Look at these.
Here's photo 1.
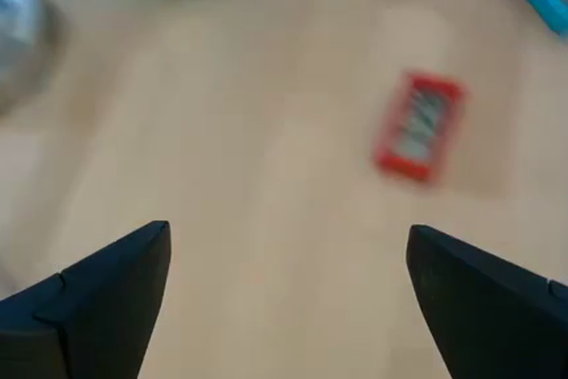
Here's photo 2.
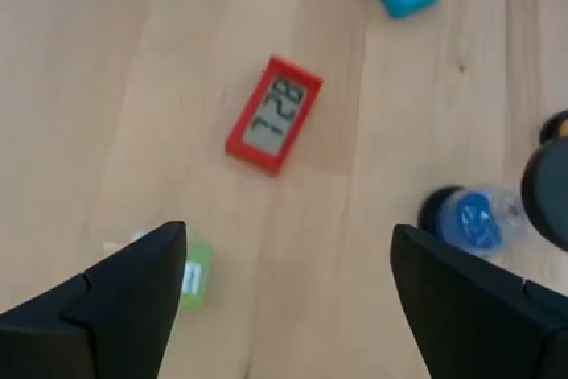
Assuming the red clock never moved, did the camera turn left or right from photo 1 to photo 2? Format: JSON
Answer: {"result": "right"}
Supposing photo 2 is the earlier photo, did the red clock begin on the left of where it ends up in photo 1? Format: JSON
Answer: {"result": "yes"}
